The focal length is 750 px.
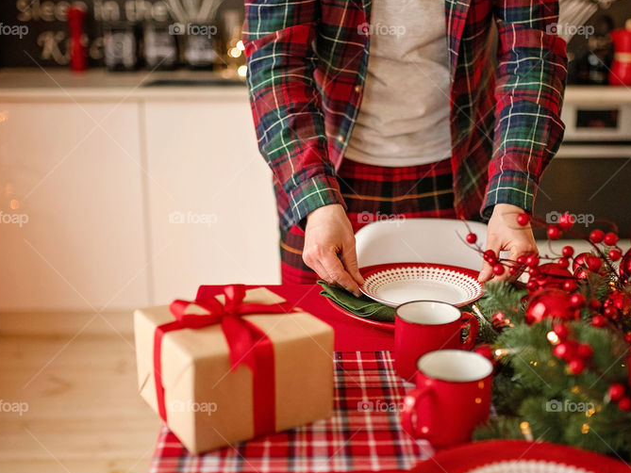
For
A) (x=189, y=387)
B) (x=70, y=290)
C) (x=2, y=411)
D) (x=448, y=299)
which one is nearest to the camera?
(x=189, y=387)

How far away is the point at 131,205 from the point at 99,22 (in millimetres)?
792

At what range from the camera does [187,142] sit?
245 centimetres

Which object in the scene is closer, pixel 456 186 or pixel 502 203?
pixel 502 203

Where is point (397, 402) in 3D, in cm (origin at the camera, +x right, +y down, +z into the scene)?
(9, 17, 78)

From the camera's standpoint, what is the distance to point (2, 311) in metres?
2.65

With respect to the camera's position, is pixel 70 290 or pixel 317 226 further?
pixel 70 290

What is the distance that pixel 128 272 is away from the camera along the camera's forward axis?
8.46 ft

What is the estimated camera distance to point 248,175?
2.46 meters

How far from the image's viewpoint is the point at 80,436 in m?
2.00

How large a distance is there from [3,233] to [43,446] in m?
0.87

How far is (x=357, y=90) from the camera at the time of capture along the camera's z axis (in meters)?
1.35

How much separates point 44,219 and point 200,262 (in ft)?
1.72

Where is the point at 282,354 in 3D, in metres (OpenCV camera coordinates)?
(-0.03, 0.11, 0.71)

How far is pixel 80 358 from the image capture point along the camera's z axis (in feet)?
8.13

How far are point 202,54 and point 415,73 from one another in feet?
4.97

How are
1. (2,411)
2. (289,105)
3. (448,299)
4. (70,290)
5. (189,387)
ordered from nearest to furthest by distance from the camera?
(189,387) < (448,299) < (289,105) < (2,411) < (70,290)

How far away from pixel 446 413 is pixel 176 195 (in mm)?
1925

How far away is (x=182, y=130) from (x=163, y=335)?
182 centimetres

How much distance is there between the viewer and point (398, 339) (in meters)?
0.82

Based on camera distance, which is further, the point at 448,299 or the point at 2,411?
the point at 2,411

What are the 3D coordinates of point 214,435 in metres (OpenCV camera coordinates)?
(-0.09, 0.18, 0.69)

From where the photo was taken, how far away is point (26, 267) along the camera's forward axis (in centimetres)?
258
